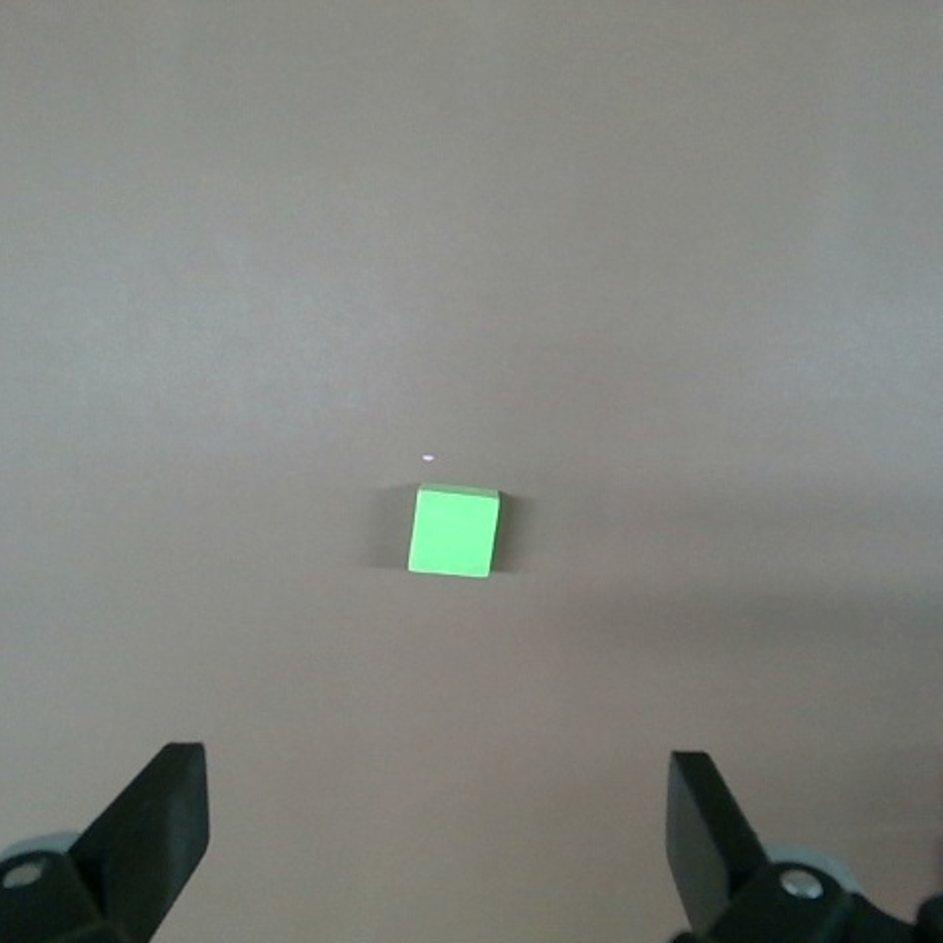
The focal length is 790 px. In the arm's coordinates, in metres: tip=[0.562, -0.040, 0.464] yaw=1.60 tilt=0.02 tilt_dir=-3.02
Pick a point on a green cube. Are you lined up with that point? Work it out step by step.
Green cube: at (452, 529)
Going straight down, the gripper lands at: (476, 542)
Gap right in the image ≈ -0.017 m
Gap up in the image ≈ 0.010 m
Image right, in the arm's axes = (cos(yaw), sin(yaw)) = (cos(1.60), sin(1.60)) = (-0.029, 1.000)
Image up, in the arm's axes = (-sin(yaw), cos(yaw)) = (-1.000, -0.029)
Move = gap right × image right + gap up × image up = -0.017 × (-0.029, 1.000) + 0.010 × (-1.000, -0.029) = (-0.010, -0.017) m
Goal = tip + move = (0.562, -0.040) + (-0.010, -0.017) = (0.552, -0.057) m
Length of the move = √((-0.010)² + (-0.017)²) = 0.01972 m
Lined up (within 0.02 m)? 0.01972 < 0.02, so yes
